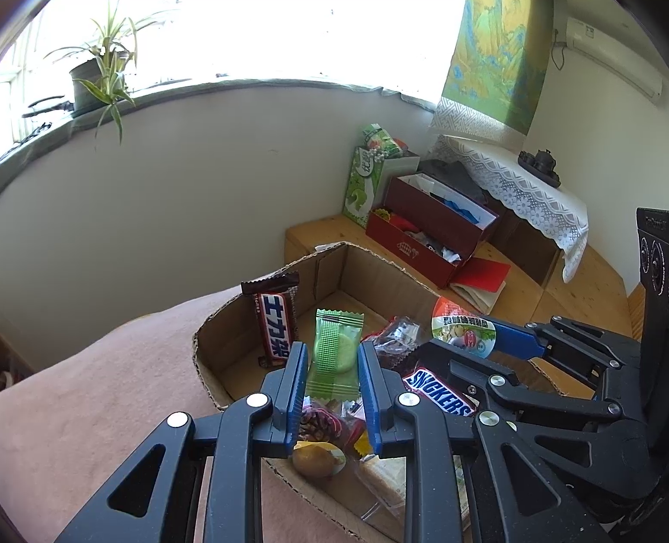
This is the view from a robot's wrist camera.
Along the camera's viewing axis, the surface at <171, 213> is 514 millimetres out.
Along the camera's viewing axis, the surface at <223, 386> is 181 millimetres out.
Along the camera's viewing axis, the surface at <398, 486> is 116 millimetres out.
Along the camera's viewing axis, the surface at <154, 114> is 357 millimetres out.
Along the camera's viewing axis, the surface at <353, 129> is 692 millimetres out.
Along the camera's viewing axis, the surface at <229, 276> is 744 millimetres out.
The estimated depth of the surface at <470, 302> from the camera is 655 millimetres.
